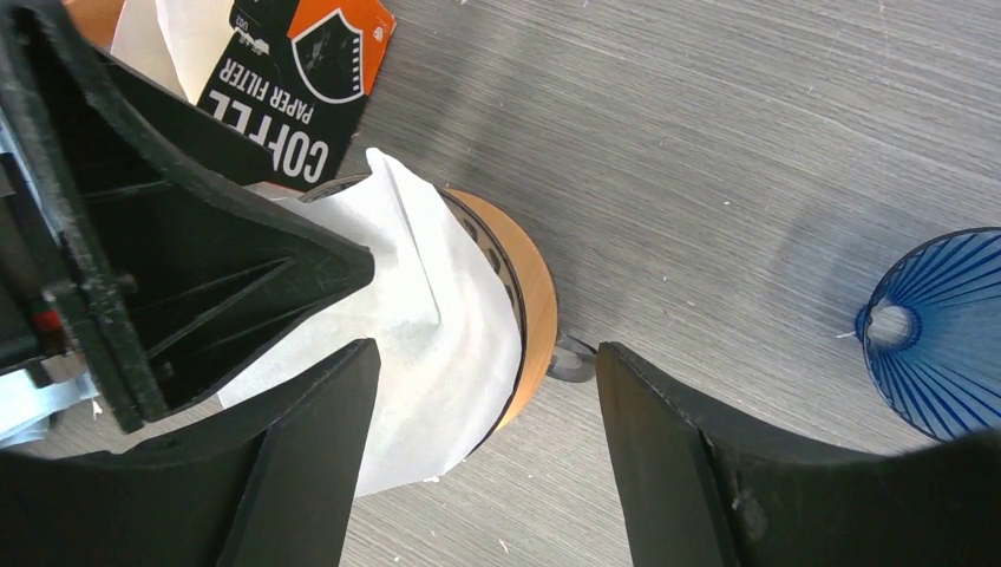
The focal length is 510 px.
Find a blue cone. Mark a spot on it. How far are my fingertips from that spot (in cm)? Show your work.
Where the fingertips would meet: pixel (483, 351), depth ≈ 14.9 cm
Blue cone: pixel (939, 331), depth ≈ 25.7 cm
Ahead = object depth − fingertip depth = 25.7 − 14.9 = 10.8 cm
Right of the fingertips ≈ 23.0 cm
Down from the fingertips ≈ 0.3 cm
Straight-line distance = √(ahead² + right² + down²) = √(10.8² + 23.0² + 0.3²) = 25.4 cm
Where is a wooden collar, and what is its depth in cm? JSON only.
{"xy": [537, 295], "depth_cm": 22.1}
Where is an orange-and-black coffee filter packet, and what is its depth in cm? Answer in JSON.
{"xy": [295, 71], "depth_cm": 28.0}
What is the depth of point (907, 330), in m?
0.286
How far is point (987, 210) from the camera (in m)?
0.280
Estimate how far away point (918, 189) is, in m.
0.286
